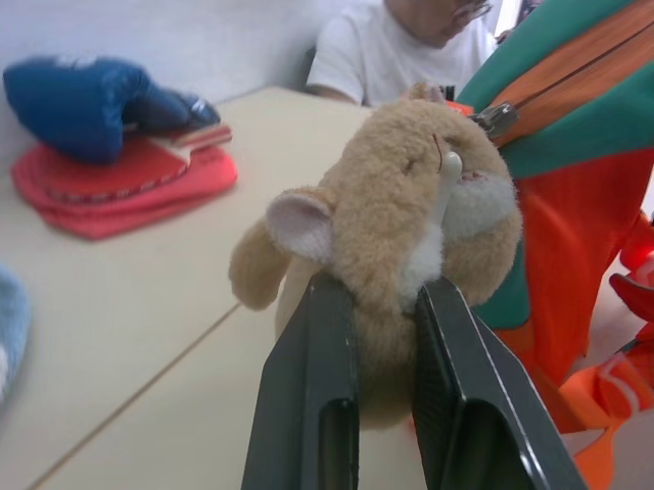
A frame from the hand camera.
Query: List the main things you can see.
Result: Plush toy, gripper jaws, table, blue and red items, orange and green fabric, person
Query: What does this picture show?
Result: A dark gripper holds a tan plush animal above a pale table, with colorful fabric items around it and a person in a white shirt in the background.
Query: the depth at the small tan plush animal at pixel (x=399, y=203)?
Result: ~0.083 m.
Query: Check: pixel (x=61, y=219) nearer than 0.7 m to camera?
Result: Yes.
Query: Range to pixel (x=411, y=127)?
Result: ~0.090 m.
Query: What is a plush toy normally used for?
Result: Playing with or cuddling
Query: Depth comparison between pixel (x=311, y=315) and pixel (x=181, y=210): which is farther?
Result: Pixel (x=181, y=210).
